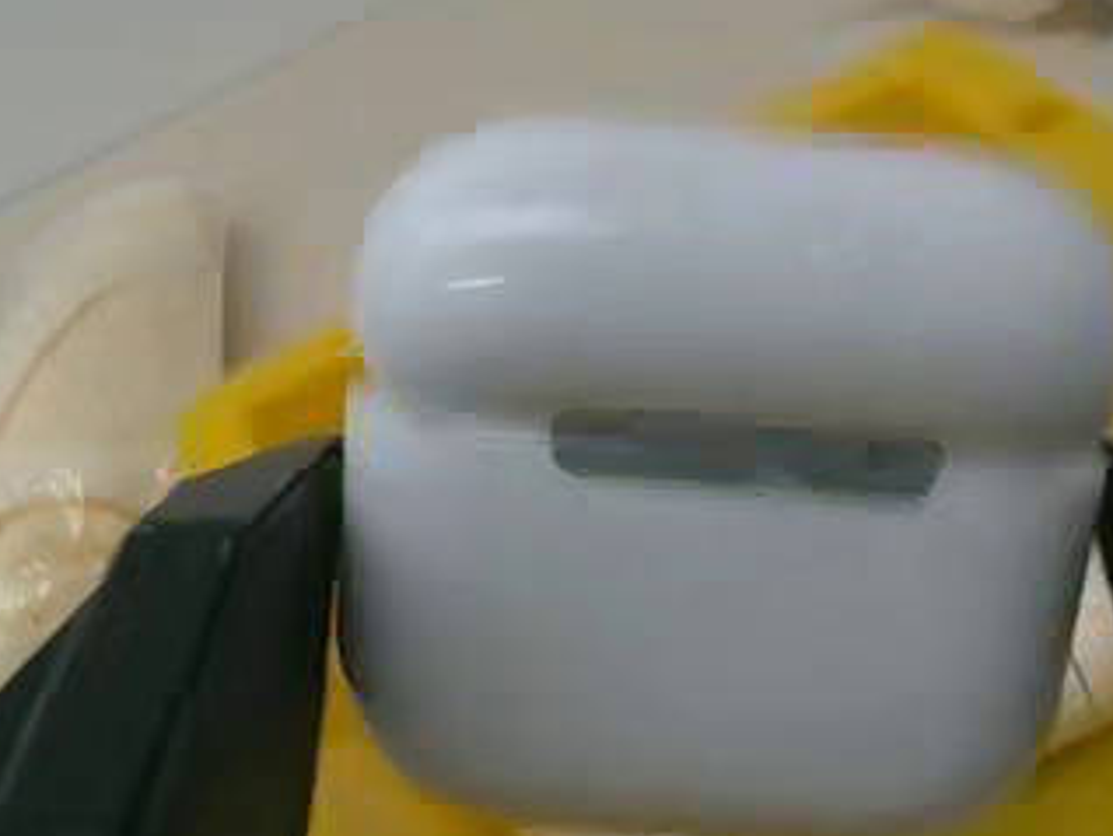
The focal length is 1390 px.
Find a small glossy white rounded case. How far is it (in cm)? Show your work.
Position in the image: (733, 414)
Edges: (349, 452), (1092, 517)
Apparent size = sqrt((1092 - 349)^2 + (517 - 452)^2) = 746 px
True size ≈ 4.9 cm
Depth = focal length * true size / apparent size = 1390 * 4.9 / 746 = 9.1 cm
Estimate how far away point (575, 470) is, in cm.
8.9
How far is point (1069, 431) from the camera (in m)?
0.087
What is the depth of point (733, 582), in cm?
8.9
